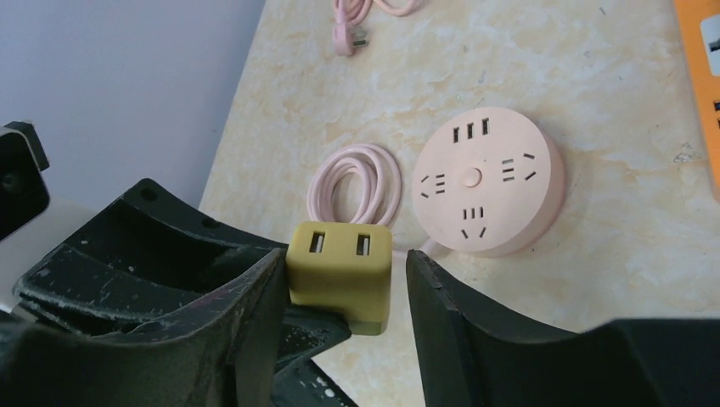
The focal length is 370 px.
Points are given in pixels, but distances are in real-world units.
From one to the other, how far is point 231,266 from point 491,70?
25.7cm

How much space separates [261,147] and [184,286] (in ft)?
1.326

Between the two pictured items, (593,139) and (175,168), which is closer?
(593,139)

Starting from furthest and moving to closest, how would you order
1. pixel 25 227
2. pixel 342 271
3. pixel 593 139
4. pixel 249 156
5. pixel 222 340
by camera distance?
pixel 249 156 → pixel 593 139 → pixel 25 227 → pixel 342 271 → pixel 222 340

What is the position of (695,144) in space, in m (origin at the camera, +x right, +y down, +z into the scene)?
(0.188, -0.034, 0.203)

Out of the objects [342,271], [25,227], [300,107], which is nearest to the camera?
[342,271]

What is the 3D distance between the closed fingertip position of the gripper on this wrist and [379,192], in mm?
196

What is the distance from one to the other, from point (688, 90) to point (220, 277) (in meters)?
0.281

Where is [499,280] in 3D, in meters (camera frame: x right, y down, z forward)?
(0.101, 0.054, 0.265)

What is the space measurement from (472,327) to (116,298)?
135 millimetres

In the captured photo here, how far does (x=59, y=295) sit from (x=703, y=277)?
0.970 feet

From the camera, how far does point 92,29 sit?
0.553m

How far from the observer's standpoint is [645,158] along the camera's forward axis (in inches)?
8.57

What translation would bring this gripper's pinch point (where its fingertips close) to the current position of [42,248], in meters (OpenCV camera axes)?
(-0.135, -0.002, 0.009)

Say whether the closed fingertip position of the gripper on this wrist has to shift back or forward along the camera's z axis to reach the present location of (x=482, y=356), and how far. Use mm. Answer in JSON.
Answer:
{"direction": "back", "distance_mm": 83}

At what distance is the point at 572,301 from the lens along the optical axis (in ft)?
0.754

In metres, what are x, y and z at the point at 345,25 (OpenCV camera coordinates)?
(-0.016, -0.206, 0.418)

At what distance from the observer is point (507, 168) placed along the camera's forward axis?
0.248 metres

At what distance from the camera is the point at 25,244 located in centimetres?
15.6

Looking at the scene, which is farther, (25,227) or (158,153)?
(158,153)

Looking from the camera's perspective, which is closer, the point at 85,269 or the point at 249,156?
the point at 85,269

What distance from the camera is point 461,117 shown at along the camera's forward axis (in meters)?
0.282

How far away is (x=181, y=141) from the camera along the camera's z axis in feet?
2.212

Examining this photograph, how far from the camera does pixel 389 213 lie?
0.343 m

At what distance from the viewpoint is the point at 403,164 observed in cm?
35.2

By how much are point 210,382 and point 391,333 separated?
271mm

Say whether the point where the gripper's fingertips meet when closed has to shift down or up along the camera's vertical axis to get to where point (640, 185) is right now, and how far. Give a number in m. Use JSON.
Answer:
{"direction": "up", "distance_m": 0.033}
